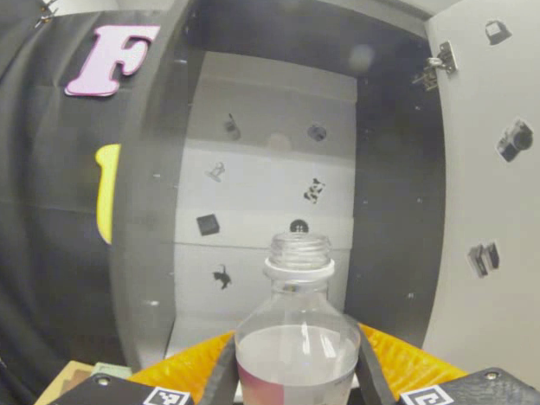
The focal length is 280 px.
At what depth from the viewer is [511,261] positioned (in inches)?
8.08

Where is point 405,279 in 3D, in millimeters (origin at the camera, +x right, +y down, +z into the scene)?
(214, 144, 390)

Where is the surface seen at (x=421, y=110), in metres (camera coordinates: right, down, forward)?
(0.242, -0.169, 0.376)

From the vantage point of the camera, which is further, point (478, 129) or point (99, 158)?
point (99, 158)

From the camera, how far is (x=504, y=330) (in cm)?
18.9

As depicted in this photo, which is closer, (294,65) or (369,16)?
(369,16)

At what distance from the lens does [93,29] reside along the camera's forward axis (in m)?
0.672

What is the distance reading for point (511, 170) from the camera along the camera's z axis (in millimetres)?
215

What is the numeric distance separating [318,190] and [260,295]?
27.4 centimetres

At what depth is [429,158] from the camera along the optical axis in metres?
0.358

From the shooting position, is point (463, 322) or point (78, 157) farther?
point (78, 157)

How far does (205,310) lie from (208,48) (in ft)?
2.079

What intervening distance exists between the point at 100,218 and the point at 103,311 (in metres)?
0.288

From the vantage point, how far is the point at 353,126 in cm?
60.2

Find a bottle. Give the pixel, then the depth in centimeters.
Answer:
(296, 388), 9.4 centimeters

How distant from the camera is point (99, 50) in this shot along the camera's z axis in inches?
26.68

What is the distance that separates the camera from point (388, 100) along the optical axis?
18.39 inches

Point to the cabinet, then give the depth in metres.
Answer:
[273,163], 0.559 metres

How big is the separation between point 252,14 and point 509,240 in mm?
528
